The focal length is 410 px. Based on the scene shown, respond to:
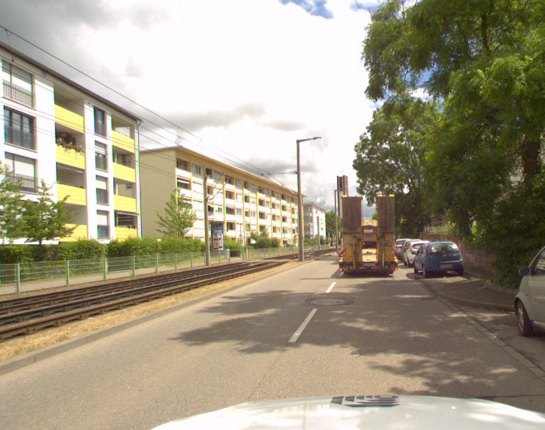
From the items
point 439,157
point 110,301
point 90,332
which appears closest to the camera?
point 90,332

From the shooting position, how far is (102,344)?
693cm

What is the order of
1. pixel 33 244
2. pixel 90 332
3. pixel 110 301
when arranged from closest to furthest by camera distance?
pixel 90 332 < pixel 110 301 < pixel 33 244

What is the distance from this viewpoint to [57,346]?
6.46 m

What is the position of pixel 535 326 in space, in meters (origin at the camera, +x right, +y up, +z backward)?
(3.87, -1.62, -5.36)

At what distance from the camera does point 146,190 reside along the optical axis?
2370 inches

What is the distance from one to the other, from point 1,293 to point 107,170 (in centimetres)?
2116

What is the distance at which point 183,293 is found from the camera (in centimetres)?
1473

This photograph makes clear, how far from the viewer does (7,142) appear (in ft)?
94.7

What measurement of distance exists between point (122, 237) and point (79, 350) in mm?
34207

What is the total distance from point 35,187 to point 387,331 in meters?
25.3

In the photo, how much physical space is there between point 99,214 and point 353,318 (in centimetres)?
3265

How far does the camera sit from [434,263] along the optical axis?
15.3 metres

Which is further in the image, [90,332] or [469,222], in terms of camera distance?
[469,222]

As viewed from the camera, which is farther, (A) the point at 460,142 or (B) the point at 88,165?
(B) the point at 88,165

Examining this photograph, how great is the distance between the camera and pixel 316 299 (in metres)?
11.1

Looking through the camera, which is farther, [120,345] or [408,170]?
[408,170]

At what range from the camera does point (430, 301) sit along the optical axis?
963 cm

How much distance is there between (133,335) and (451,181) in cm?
721

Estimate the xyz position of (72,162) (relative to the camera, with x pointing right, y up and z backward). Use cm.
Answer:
(-1395, 364, -3413)

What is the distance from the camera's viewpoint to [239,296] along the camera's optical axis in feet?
40.8

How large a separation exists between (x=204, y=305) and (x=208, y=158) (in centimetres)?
5635

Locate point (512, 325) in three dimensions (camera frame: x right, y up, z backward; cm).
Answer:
(410, -187, -630)
